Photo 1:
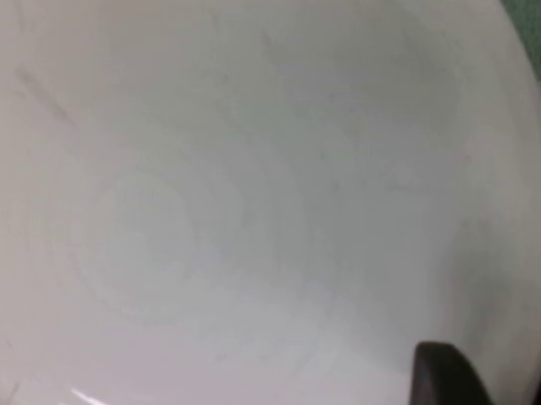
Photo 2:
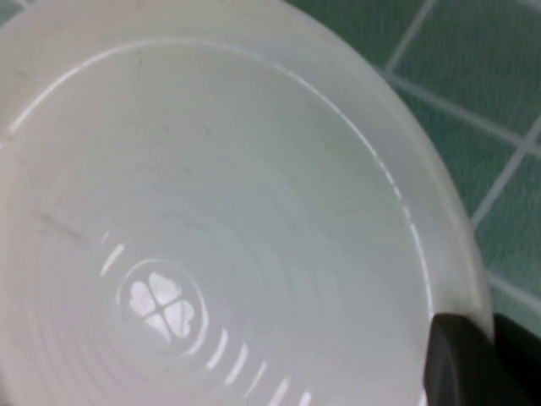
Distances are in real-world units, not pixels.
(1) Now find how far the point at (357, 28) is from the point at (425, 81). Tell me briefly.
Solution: About 34 mm.
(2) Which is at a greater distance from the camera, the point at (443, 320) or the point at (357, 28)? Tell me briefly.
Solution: My answer is the point at (357, 28).
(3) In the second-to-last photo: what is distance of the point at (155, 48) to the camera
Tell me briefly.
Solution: Maybe 166 mm.
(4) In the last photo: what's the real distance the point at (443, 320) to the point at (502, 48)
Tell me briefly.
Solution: I get 119 mm.
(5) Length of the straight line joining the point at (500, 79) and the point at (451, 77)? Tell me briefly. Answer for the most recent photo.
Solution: About 16 mm.
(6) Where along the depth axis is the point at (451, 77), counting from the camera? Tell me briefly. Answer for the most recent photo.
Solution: Close to 188 mm.
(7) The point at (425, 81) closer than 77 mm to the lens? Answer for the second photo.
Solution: No
